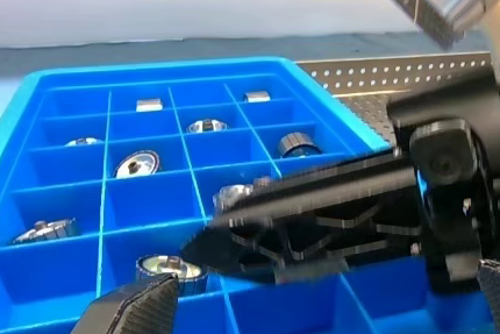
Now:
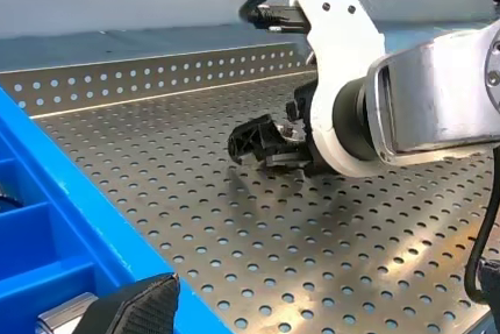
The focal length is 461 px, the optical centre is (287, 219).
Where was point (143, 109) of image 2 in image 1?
hidden
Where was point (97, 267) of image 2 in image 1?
hidden
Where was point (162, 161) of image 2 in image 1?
hidden
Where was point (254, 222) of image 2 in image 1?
hidden
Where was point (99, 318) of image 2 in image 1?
on the gripper
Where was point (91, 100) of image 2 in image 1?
[346, 90]
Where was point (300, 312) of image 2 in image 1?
out of view
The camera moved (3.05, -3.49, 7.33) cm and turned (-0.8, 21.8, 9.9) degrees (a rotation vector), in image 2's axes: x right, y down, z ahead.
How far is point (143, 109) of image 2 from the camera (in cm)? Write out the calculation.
In image 1: hidden, so can't triangulate
Estimated depth ≈ 45.7 cm
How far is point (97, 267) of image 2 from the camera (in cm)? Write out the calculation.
In image 1: hidden, so can't triangulate
Estimated depth ≈ 17.8 cm
